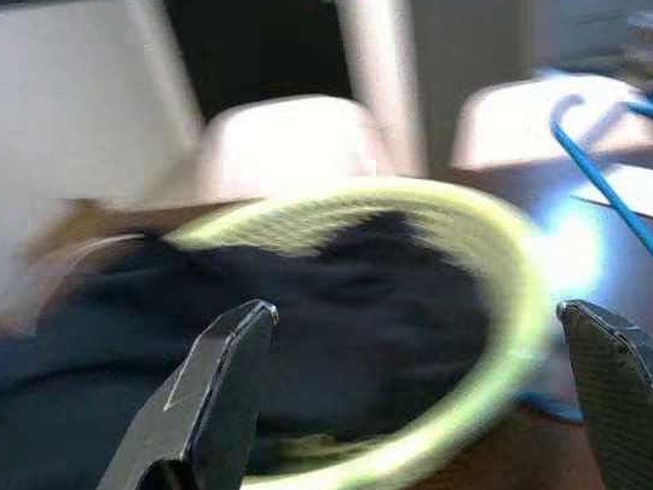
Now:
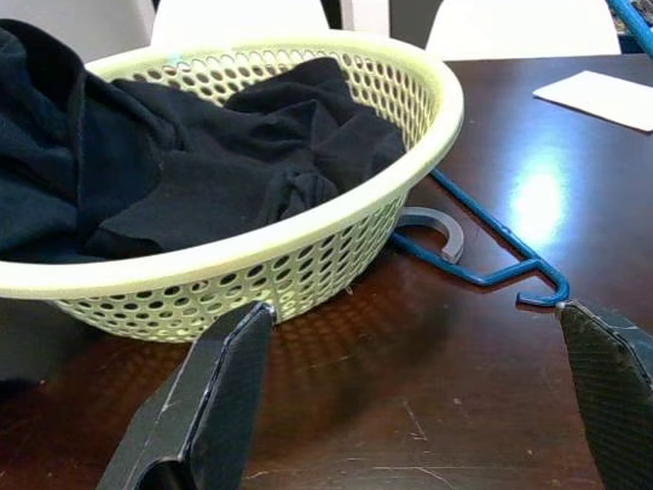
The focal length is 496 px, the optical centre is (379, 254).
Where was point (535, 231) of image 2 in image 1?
hidden
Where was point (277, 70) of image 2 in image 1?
[355, 221]
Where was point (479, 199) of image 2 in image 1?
hidden
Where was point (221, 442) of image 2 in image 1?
on the gripper
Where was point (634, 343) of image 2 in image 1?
on the gripper
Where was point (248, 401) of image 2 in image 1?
on the gripper
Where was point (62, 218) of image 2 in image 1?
hidden
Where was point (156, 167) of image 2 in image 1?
hidden
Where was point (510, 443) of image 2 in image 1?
out of view
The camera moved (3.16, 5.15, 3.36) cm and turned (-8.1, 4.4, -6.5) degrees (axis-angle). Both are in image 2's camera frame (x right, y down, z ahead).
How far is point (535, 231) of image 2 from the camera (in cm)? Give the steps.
In image 1: hidden, so can't triangulate
Depth ≈ 33.1 cm
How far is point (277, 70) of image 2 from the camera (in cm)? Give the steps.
In image 1: (355, 221)
Lens distortion: small
Corrected for the turn = (355, 221) rotated by (8.1, -4.4, 6.5) degrees = (324, 144)
Disparity in y = 144 - 70 = 74 px
Pixels from centre = 144 - 254 = -110 px
Depth = (focal length · move down - pixels from centre · move ahead) / disparity = (496 · 5.15 - (-110) · 3.36) / 74 = (2554.4 - (-369.6)) / 74 = 2924 / 74 = 39.5 cm
